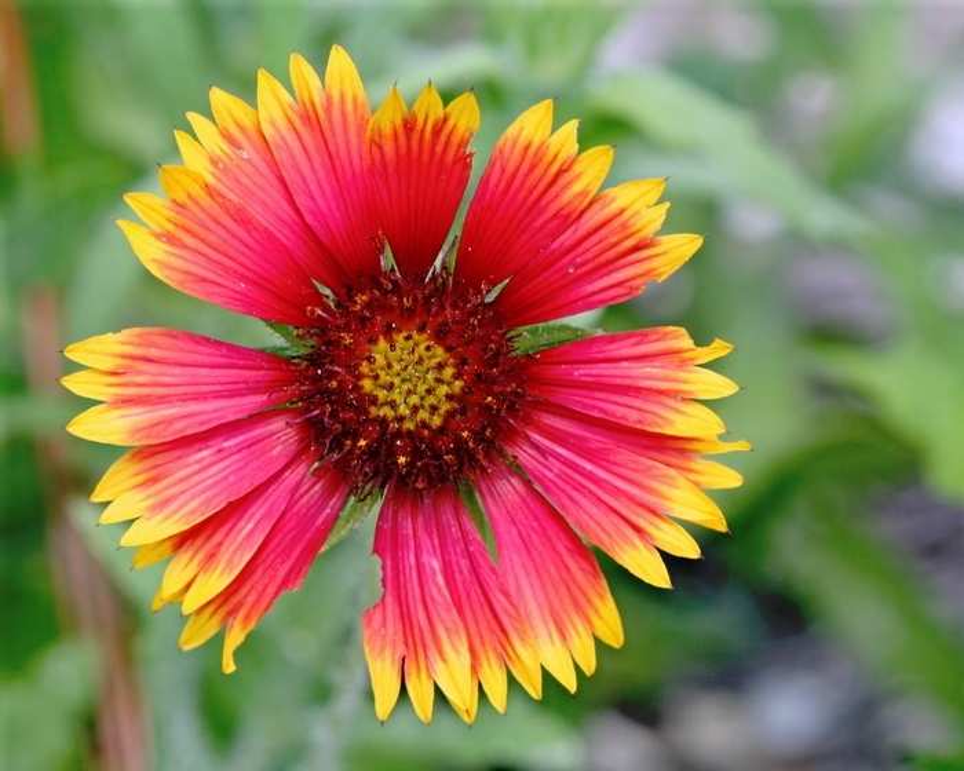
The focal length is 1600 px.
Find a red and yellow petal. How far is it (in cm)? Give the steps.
Pixel: (415, 617)
Endpoints: (395, 488), (428, 719)
Size in the image = sqrt((428 - 395)^2 + (719 - 488)^2) = 233 px
Physical size ≈ 2.2 cm
Distance from the camera = focal length * physical size / size in the image = 1600 * 2.2 / 233 = 15.1 cm
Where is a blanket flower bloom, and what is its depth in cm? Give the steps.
Pixel: (405, 383)
Endpoints: (163, 179), (664, 581)
Size in the image = sqrt((664 - 163)^2 + (581 - 179)^2) = 642 px
Physical size ≈ 6.1 cm
Distance from the camera = focal length * physical size / size in the image = 1600 * 6.1 / 642 = 15.2 cm
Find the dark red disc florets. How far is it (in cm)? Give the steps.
Pixel: (409, 383)
Endpoints: (302, 391), (522, 375)
Size in the image = sqrt((522 - 302)^2 + (391 - 375)^2) = 221 px
Physical size ≈ 2.3 cm
Distance from the camera = focal length * physical size / size in the image = 1600 * 2.3 / 221 = 16.7 cm
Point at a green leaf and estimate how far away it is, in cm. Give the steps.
Pixel: (723, 146)
Endpoints: (610, 77), (861, 231)
Size in the image = sqrt((861 - 610)^2 + (231 - 77)^2) = 294 px
Physical size ≈ 3.5 cm
Distance from the camera = focal length * physical size / size in the image = 1600 * 3.5 / 294 = 19.0 cm
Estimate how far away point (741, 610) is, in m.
0.253
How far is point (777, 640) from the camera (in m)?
0.259
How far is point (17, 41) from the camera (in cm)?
22.2
